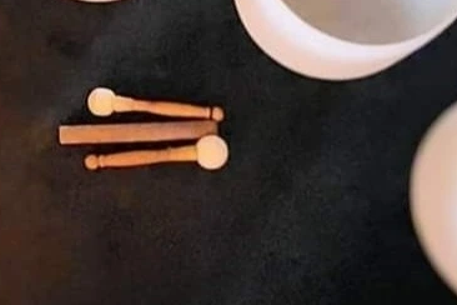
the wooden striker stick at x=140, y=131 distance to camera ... 2.17 m.
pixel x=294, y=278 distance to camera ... 2.14 m.
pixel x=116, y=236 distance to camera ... 2.16 m.
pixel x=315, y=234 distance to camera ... 2.16 m.
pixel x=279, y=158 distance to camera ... 2.18 m.
